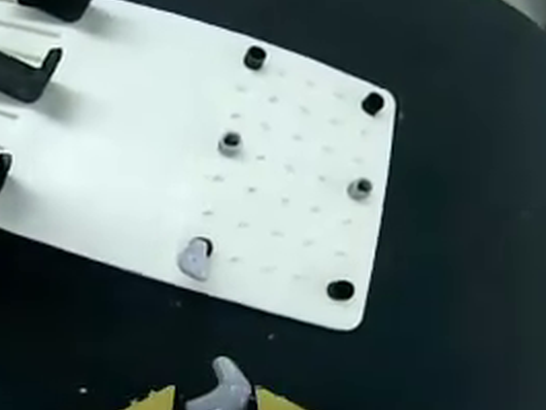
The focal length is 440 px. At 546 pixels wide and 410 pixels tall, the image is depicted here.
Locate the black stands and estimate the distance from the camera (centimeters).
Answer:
[5, 73], 19.2 centimeters

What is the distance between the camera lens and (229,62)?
0.844 ft

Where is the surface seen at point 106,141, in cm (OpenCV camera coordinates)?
(-9.1, -3.6, 22.4)

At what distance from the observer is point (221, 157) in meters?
0.241

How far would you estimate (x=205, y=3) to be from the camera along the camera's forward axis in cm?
27.3

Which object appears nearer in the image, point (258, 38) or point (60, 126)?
point (60, 126)

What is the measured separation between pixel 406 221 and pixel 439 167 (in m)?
0.052

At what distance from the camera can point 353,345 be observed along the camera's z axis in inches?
9.58

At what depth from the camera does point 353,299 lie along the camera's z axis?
9.60 inches

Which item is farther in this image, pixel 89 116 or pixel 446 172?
pixel 446 172

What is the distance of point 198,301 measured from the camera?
0.225 meters

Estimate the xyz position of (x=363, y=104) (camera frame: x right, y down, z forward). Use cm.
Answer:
(6.0, -6.5, 27.3)

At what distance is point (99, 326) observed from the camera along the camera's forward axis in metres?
0.207

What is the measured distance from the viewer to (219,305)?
0.746 ft

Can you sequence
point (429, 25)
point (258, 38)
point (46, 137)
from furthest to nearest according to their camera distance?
1. point (429, 25)
2. point (258, 38)
3. point (46, 137)

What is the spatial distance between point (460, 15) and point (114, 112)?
1.035 ft

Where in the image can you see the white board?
(275,174)

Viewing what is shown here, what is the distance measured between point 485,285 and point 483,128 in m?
0.123

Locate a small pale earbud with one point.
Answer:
[221,398]

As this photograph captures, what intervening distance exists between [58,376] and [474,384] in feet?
0.873
